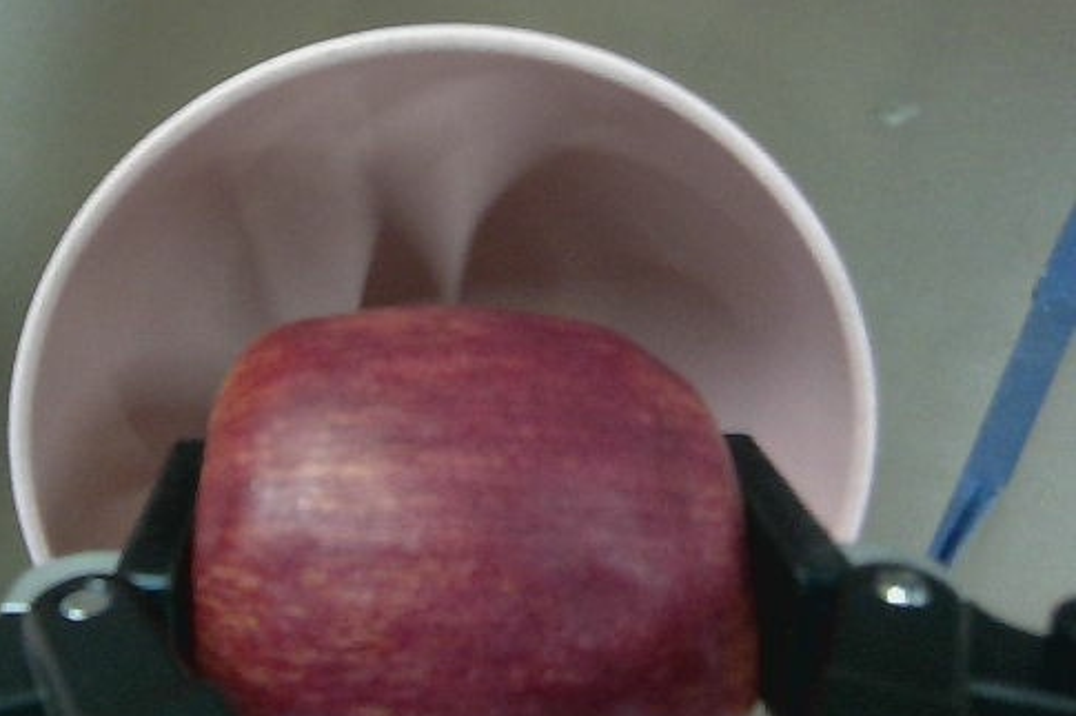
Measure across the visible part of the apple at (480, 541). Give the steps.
Real size ~ 6.6 cm
Opposite edges: (194, 541), (742, 541)
Size in pixels = 742 - 194 = 548 px
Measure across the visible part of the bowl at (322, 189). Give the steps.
Real size ~ 10.7 cm
Opposite edges: (34, 298), (848, 278)
Size in pixels = sqrt((848 - 34)**2 + (298 - 278)**2) = 814 px
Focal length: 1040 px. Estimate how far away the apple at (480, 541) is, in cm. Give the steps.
Distance from the camera = focal length * real size / size in pixels = 1040 * 6.6 / 548 = 12.5 cm
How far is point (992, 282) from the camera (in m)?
0.19
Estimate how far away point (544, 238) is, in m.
0.19
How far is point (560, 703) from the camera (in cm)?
11.3
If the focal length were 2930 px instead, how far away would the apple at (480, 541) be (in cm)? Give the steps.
Distance from the camera = focal length * real size / size in pixels = 2930 * 6.6 / 548 = 35.3 cm
